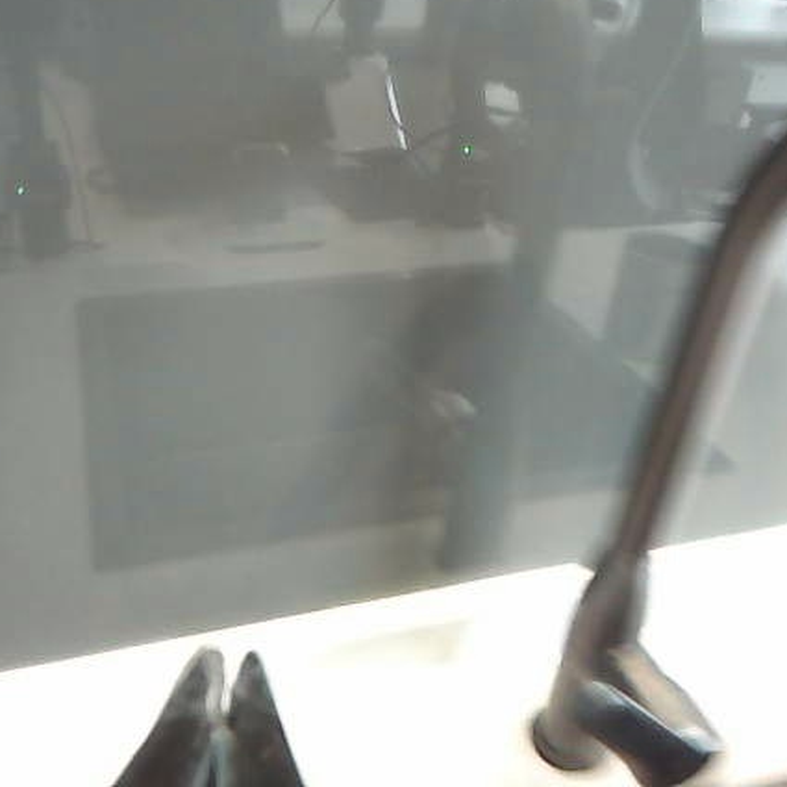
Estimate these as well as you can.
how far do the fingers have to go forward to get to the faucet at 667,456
8.2 inches along the approach axis.
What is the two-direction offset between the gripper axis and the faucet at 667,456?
You'd move 5.8 inches to the right and 4.8 inches down.
